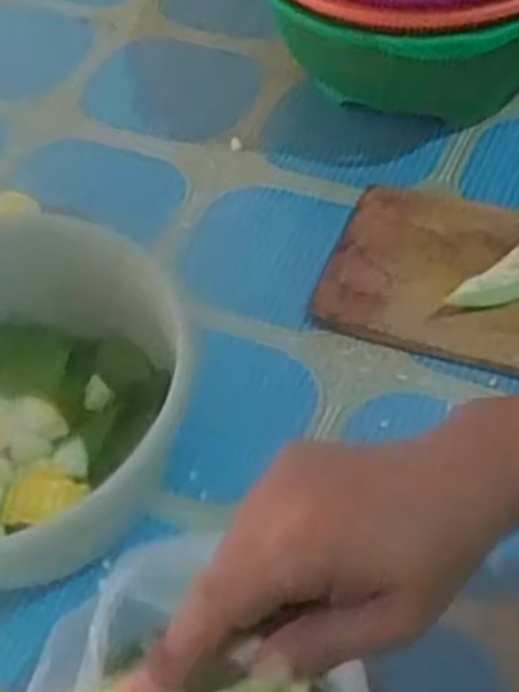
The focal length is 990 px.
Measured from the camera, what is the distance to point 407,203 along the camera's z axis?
775 mm

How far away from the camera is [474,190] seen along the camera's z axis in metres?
0.799

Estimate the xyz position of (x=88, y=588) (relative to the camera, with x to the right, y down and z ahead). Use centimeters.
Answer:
(-10.5, 14.9, 61.0)

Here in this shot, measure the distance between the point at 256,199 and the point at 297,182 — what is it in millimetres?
38

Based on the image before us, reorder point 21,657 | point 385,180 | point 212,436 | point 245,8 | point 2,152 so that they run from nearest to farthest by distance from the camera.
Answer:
point 21,657
point 212,436
point 385,180
point 2,152
point 245,8

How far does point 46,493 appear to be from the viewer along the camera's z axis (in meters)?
0.626

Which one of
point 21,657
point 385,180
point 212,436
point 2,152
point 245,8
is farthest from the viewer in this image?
point 245,8

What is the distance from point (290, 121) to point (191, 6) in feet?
0.700

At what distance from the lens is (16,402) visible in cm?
66.5

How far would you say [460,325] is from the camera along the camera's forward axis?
27.29 inches

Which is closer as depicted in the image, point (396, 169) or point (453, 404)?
point (453, 404)

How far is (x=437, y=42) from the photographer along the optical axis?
2.354ft

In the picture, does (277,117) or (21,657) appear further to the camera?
(277,117)

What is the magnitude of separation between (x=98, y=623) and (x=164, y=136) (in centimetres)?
50.6

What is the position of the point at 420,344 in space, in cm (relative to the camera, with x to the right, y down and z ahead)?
(11.5, -0.1, 69.8)

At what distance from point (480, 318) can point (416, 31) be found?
0.215 meters

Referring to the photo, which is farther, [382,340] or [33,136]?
[33,136]

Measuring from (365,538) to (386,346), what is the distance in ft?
1.303

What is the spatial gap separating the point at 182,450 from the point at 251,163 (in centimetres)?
29.1

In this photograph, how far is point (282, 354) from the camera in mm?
707

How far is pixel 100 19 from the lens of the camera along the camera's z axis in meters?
0.967

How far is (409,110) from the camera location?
0.833 metres

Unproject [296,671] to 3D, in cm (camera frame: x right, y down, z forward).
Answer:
(1.2, 10.2, 30.9)
